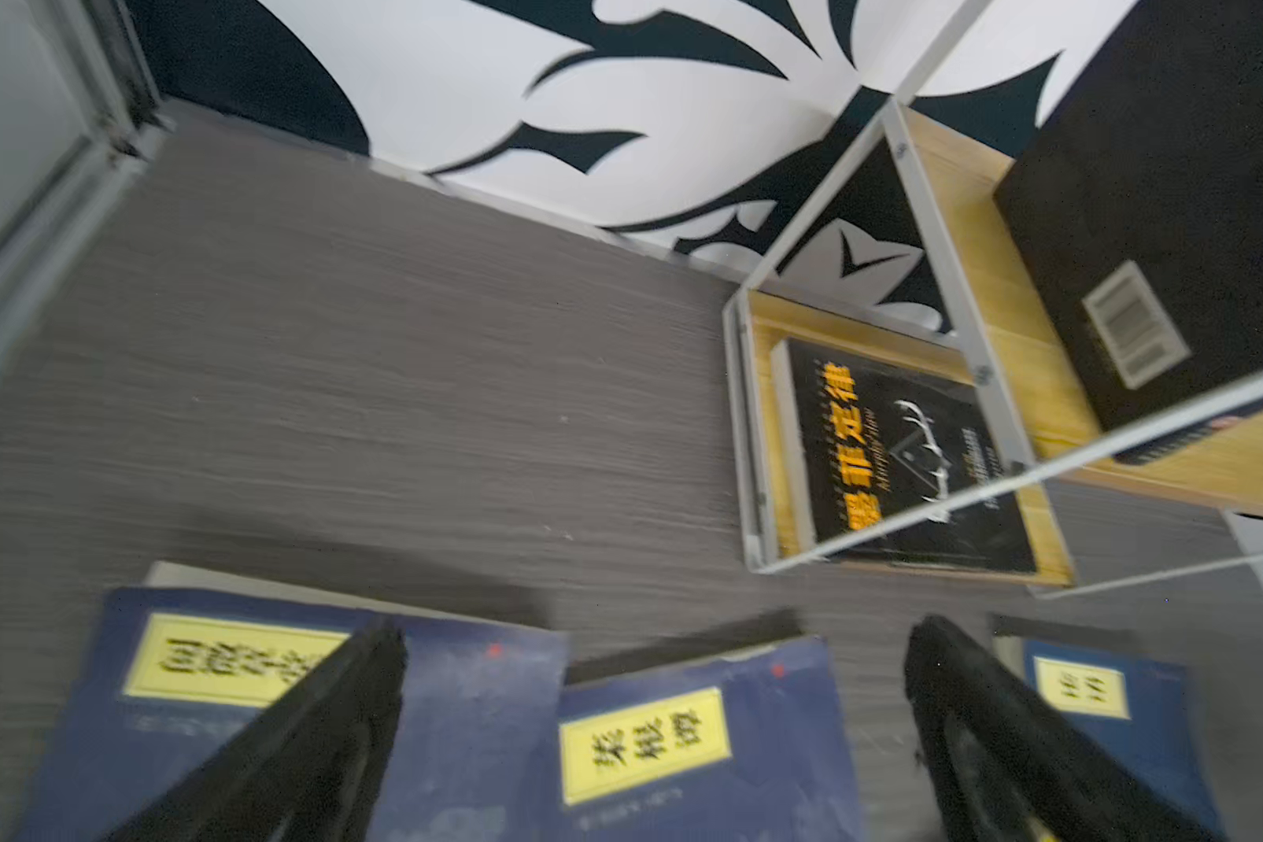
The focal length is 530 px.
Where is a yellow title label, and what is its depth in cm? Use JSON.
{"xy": [625, 748], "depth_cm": 27.1}
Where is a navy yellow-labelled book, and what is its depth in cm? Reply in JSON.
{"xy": [703, 748], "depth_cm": 28.5}
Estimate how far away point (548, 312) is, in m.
0.391
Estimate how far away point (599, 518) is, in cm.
33.2
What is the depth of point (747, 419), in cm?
40.5
